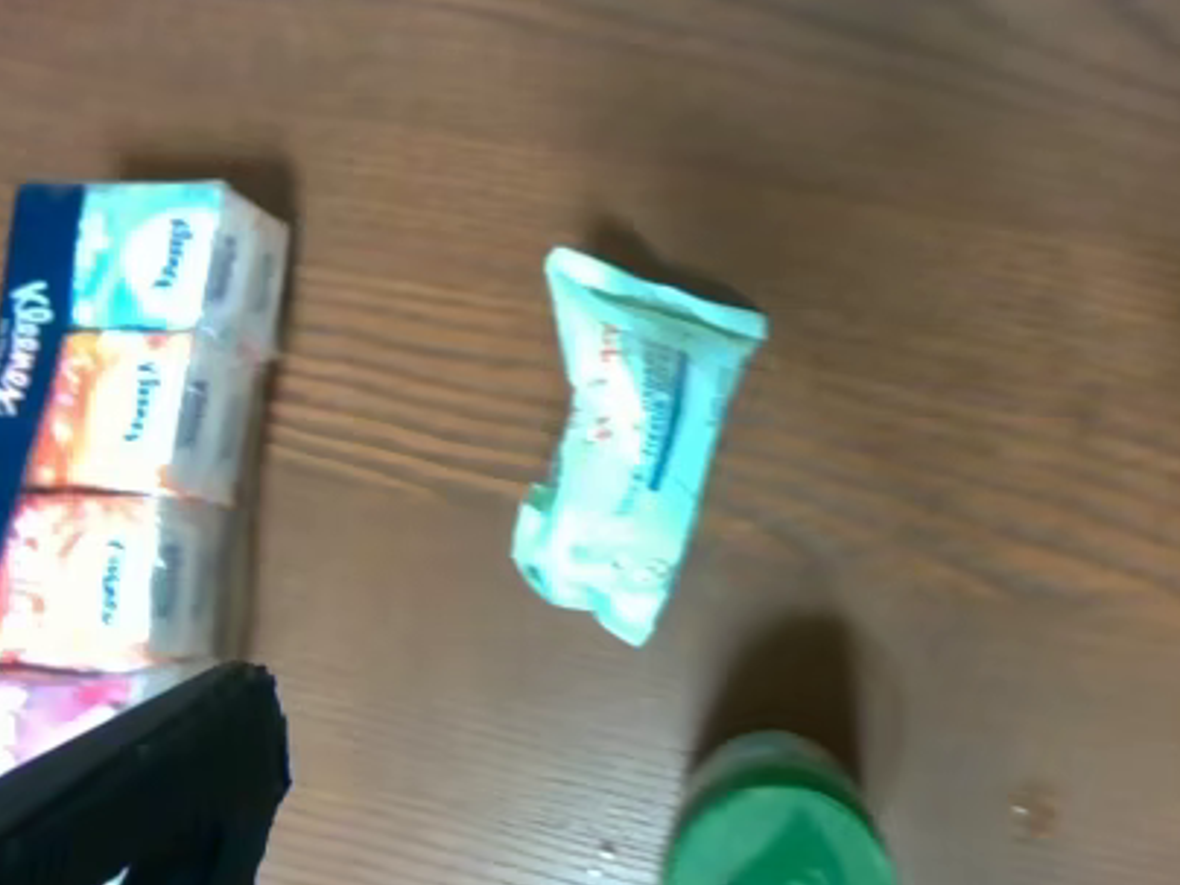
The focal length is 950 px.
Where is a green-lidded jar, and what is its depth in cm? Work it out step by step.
Position in the image: (775, 848)
Edge pixels: (679, 820), (871, 820)
Apparent span = 871 − 679 = 192 px
True span ≈ 5.3 cm
Distance from the camera = focal length × true span / apparent span = 950 × 5.3 / 192 = 26.2 cm
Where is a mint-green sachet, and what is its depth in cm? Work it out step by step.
Position in the image: (658, 343)
Edge pixels: (552, 601), (659, 286)
Apparent span = √((659 − 552)² + (601 − 286)²) = 333 px
True span ≈ 11.4 cm
Distance from the camera = focal length × true span / apparent span = 950 × 11.4 / 333 = 32.5 cm
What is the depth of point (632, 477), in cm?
31.3
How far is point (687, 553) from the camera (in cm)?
35.3
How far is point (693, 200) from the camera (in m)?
0.38
